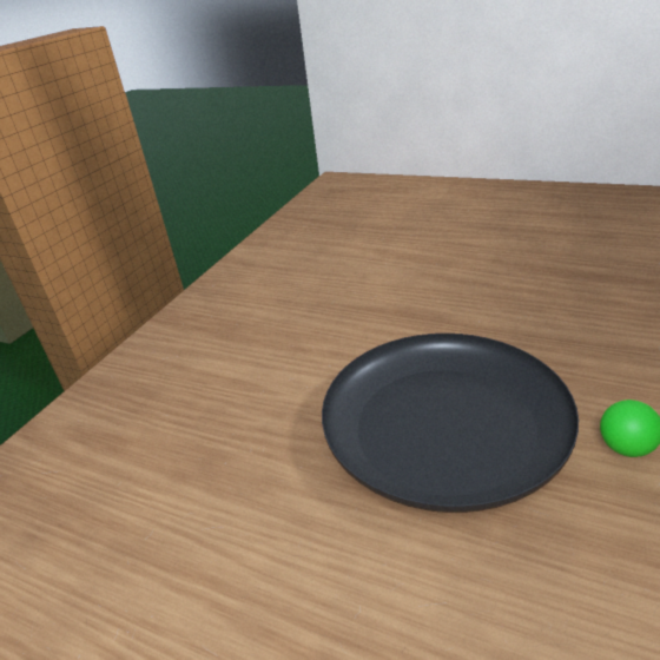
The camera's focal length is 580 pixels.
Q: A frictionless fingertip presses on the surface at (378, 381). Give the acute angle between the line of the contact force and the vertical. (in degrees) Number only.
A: 20
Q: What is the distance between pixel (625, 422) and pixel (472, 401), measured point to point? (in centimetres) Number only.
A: 12.6
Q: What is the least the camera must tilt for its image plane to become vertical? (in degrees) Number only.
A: 34
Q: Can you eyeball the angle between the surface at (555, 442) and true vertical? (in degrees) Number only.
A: 63
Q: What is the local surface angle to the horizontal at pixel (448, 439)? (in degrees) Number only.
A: 0
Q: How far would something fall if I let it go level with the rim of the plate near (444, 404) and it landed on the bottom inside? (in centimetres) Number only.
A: 2.4
